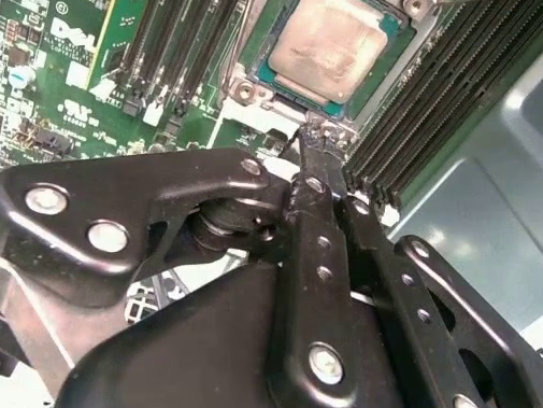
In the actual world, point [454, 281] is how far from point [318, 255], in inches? 1.8 in
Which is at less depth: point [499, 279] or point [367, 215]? point [367, 215]
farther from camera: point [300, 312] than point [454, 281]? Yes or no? no
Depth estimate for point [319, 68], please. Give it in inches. 7.5 in
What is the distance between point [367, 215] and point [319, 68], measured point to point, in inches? 3.6 in
